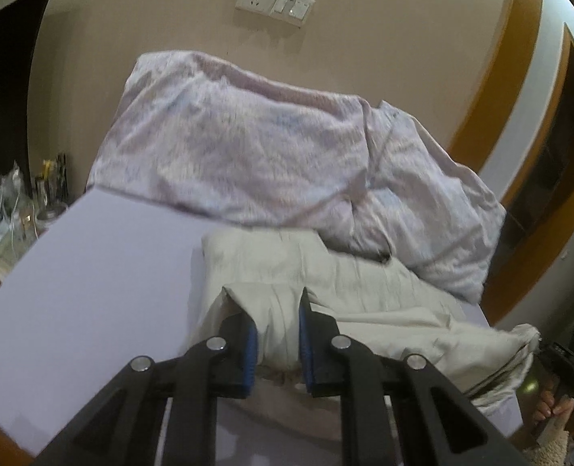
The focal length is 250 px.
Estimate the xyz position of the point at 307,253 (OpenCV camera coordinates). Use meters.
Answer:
(0.033, 0.033, 0.395)

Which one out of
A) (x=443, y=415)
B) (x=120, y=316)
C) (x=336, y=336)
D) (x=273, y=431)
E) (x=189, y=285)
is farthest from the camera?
(x=189, y=285)

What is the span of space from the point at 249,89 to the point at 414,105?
436 millimetres

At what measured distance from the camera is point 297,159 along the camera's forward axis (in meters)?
0.48

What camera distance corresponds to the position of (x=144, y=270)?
1.057 feet

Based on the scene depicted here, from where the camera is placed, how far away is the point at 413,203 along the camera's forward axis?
566 millimetres

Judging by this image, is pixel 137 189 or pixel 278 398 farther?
pixel 137 189

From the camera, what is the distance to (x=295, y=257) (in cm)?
36.5

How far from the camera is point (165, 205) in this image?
45.3 cm

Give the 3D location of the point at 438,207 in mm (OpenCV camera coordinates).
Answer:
(386, -64, 543)

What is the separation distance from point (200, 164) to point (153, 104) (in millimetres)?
172

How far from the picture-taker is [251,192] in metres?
0.48

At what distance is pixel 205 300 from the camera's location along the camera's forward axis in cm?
27.4

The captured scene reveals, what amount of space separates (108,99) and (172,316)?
64.5cm

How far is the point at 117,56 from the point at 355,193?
75.1 centimetres

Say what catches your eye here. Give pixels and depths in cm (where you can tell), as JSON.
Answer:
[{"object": "cluttered side table", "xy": [17, 205]}, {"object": "crumpled pale pink duvet", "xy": [264, 145], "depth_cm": 45.5}, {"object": "pale lavender bed sheet", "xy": [89, 279], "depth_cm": 26.3}, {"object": "cream quilted puffer jacket", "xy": [320, 270], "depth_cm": 36.6}]

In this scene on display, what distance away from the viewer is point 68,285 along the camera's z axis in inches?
9.34

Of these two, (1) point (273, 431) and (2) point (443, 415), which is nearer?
(2) point (443, 415)
